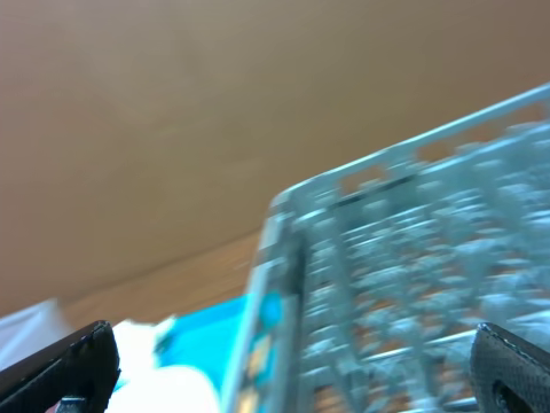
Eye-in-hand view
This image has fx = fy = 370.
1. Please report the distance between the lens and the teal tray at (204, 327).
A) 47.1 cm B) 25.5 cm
A) 47.1 cm
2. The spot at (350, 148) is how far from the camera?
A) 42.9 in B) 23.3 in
B) 23.3 in
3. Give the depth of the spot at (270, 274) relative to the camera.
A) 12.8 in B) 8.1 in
A) 12.8 in
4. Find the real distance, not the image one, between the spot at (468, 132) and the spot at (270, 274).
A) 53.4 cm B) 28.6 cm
B) 28.6 cm
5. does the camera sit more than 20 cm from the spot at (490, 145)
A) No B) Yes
B) Yes
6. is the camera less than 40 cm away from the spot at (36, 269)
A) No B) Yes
A) No
